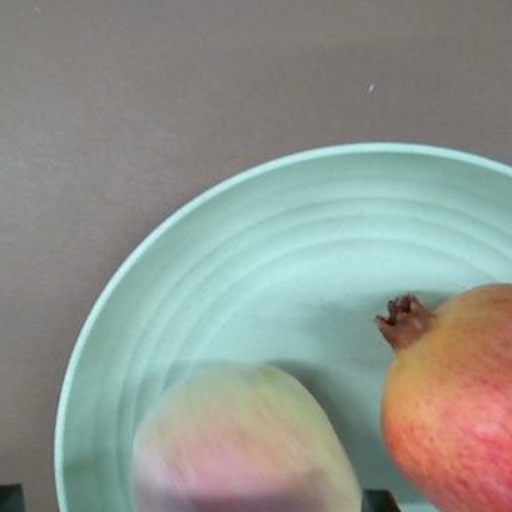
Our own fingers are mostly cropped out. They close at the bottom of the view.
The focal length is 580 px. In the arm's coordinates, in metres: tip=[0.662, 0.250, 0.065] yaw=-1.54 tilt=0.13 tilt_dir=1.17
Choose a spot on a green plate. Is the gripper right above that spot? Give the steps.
Green plate: pixel (247, 276)
Going straight down, the gripper lands at: (197, 502)
Offset right in the picture ≈ 0.010 m
Offset up in the picture ≈ 0.062 m
Picture right, in the arm's axes = (cos(yaw), sin(yaw)) = (cos(-1.54), sin(-1.54)) = (0.031, -1.000)
Picture up, in the arm's axes = (-sin(yaw), cos(yaw)) = (1.000, 0.031)
Move = offset right · picture right + offset up · picture up = 0.010 · (0.031, -1.000) + 0.062 · (1.000, 0.031) = (0.062, -0.008) m
Goal = tip + move = (0.662, 0.250) + (0.062, -0.008) = (0.724, 0.242) m
Distance to move = √(0.062² + (-0.008)²) = 0.063 m
Lined up (within 0.02 m)? 0.063 ≥ 0.02, so no
